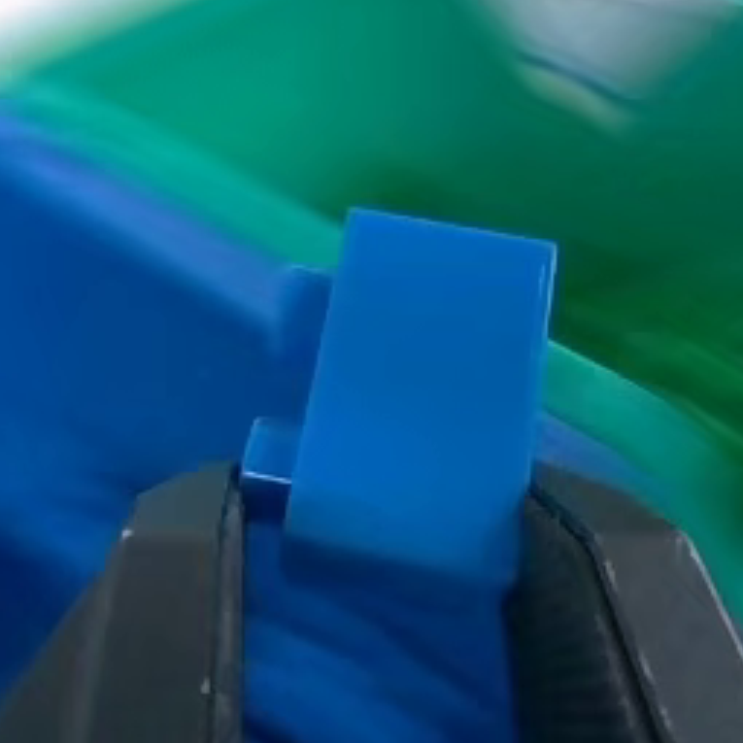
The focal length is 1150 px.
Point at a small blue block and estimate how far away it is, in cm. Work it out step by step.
Position in the image: (421, 394)
Edge pixels: (317, 369), (541, 419)
Size in the image = √((541 - 317)² + (419 - 369)²) = 230 px
Actual size ≈ 1.8 cm
Distance from the camera = focal length × actual size / size in the image = 1150 × 1.8 / 230 = 9.0 cm
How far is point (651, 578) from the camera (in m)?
0.07
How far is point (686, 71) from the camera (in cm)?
21.9
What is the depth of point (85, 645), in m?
0.07
